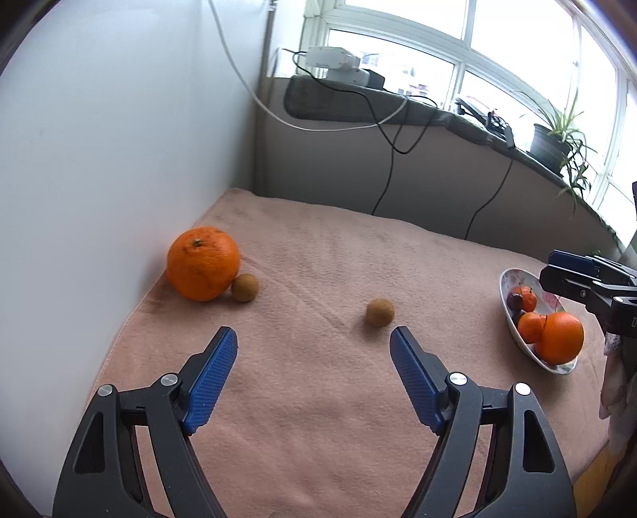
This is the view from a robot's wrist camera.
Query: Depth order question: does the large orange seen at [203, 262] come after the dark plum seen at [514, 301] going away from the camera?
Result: No
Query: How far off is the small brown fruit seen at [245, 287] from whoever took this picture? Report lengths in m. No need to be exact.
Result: 0.21 m
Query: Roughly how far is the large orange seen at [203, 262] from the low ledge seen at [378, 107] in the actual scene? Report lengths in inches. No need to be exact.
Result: 16 in
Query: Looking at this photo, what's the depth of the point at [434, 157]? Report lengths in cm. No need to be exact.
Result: 41 cm
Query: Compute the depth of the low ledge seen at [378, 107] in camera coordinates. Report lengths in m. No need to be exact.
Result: 0.37 m
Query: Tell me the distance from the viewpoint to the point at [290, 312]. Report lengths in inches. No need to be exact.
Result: 9 in
